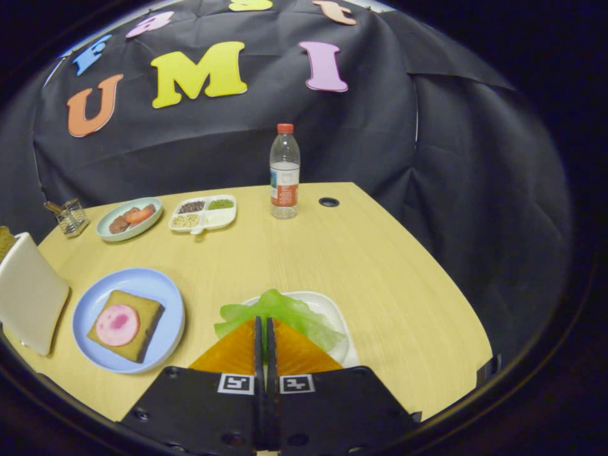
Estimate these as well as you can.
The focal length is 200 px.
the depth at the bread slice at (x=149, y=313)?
about 17.1cm
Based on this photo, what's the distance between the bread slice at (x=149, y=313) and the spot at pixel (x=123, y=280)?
about 12.0cm
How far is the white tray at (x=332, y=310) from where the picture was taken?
about 23.5cm
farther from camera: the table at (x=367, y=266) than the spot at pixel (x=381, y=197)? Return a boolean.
false
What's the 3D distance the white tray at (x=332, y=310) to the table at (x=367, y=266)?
about 13.4cm
